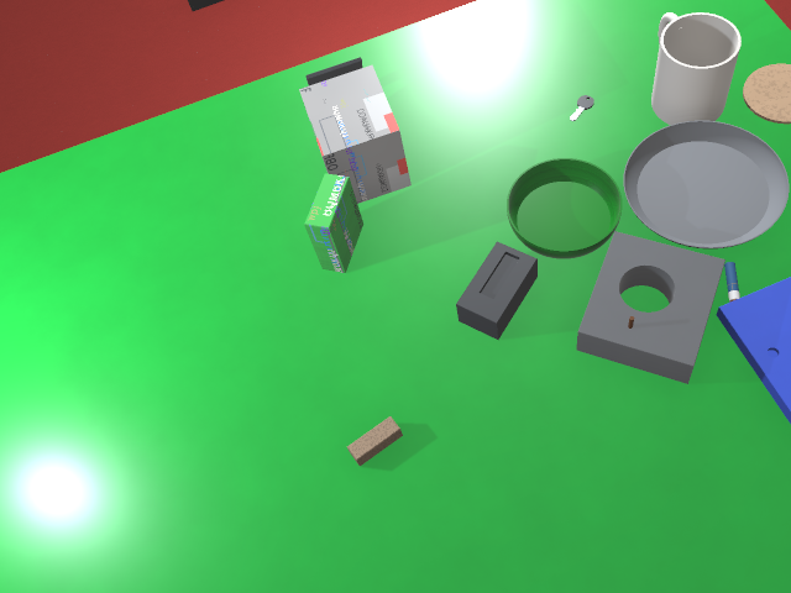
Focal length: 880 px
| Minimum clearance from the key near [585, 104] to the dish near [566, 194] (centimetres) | 8.1 cm |
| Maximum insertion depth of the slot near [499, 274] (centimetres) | 0.6 cm |
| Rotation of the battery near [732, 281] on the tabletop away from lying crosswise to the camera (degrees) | 86 degrees |
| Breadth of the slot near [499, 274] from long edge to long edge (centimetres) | 1.7 cm |
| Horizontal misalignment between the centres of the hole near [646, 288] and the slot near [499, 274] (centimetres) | 14.5 cm |
